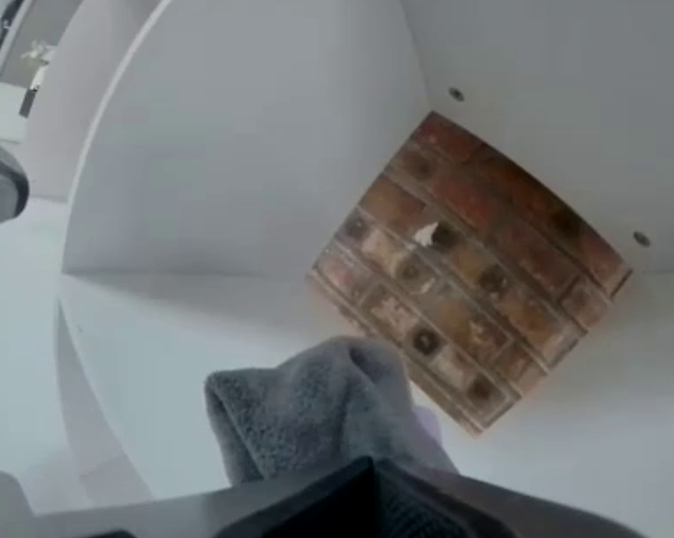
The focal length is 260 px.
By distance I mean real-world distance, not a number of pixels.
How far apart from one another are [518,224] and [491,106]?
0.164 m

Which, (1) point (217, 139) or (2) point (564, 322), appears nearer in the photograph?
(1) point (217, 139)

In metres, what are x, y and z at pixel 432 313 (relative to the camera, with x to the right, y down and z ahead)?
(0.123, 0.056, 0.325)

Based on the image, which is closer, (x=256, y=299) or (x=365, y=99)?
(x=365, y=99)

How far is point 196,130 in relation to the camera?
12.8 cm

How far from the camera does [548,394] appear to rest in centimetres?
16.5

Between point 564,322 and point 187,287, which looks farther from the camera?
point 564,322

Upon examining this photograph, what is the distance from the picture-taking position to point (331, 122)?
0.188m

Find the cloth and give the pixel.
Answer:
(310, 403)

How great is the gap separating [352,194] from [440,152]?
0.154 meters

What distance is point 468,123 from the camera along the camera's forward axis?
22.5cm

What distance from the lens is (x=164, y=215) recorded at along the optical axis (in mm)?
144

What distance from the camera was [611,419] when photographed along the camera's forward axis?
85 millimetres

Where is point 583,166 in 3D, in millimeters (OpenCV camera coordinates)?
(166, -83, 139)

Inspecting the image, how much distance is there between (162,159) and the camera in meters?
0.124

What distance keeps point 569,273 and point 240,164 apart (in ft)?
1.158

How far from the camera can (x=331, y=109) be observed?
0.589 ft

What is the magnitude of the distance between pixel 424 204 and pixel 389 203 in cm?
4.7
